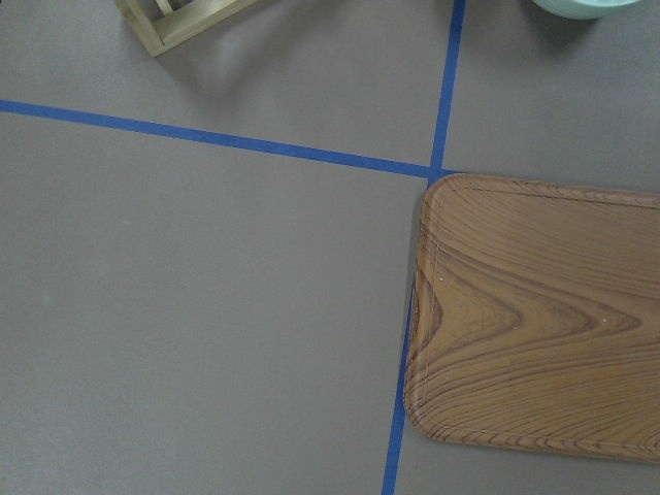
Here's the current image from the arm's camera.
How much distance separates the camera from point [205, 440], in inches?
I'd say 15.3 in.
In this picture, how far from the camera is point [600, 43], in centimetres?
Point [600, 43] sits about 41.6 cm away.
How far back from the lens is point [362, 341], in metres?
Somewhere near 0.395 m.
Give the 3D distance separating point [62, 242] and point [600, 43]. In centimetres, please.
49.2 cm or so.
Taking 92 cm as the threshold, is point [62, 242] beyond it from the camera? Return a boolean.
False
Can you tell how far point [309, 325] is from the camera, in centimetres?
Estimated at 39.7 cm.
